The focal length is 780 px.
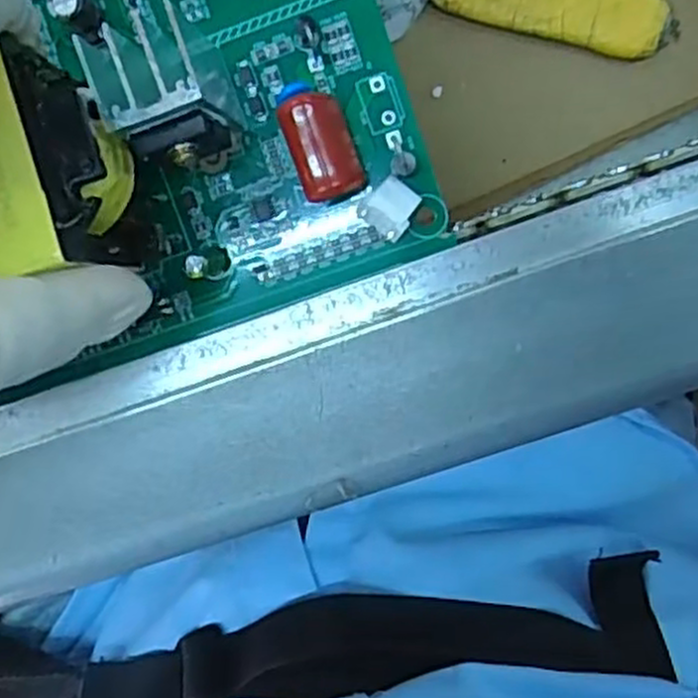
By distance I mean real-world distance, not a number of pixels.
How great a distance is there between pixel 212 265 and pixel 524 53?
0.150 m

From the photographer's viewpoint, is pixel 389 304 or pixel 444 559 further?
pixel 444 559

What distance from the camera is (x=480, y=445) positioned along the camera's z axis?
0.578 ft

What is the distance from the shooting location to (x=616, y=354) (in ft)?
0.556

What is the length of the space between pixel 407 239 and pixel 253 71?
5.2 centimetres

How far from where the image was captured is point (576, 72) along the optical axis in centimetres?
26.9

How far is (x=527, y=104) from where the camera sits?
0.272m

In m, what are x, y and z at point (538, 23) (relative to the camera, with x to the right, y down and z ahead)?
(0.064, -0.110, 0.260)

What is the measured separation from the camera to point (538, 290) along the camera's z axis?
17.0 centimetres

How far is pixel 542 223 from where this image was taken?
17.3 centimetres

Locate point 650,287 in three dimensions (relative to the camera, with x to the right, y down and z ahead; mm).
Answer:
(65, -13, 166)

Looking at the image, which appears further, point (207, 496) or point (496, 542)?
point (496, 542)

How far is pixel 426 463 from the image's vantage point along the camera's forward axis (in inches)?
6.99

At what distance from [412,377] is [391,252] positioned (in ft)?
0.100

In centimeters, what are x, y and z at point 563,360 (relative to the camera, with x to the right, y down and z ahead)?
(4.7, 0.3, 17.1)

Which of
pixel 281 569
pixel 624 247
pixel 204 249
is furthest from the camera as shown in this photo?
pixel 281 569

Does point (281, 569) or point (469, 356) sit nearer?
point (469, 356)

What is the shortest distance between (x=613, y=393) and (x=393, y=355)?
0.161ft

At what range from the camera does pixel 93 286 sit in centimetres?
14.5

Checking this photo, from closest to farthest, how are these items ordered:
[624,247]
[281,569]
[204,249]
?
[624,247], [204,249], [281,569]

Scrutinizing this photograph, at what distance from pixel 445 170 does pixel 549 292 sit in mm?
119

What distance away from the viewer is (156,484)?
0.185 meters

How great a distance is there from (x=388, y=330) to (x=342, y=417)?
0.88 inches
